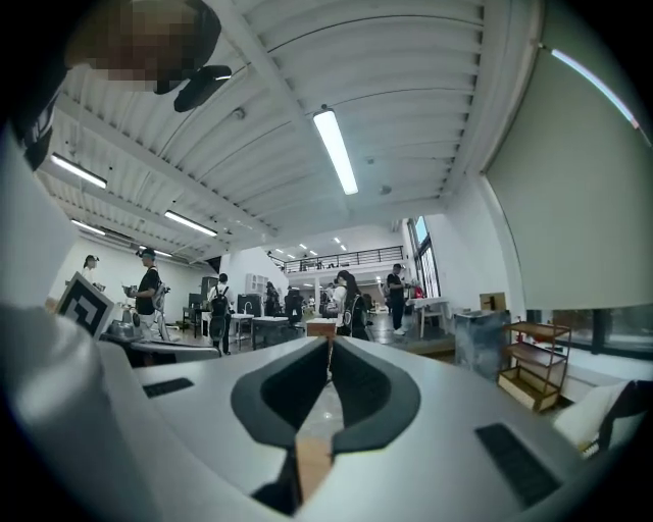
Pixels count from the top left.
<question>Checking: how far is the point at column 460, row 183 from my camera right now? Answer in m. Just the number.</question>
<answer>1.75</answer>
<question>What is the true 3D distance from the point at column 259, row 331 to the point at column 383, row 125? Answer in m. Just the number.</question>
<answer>4.24</answer>
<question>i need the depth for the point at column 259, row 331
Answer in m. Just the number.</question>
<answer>3.21</answer>
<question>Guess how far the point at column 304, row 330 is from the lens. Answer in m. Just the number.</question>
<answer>3.95</answer>
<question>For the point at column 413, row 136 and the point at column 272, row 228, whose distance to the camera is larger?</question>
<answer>point at column 272, row 228</answer>
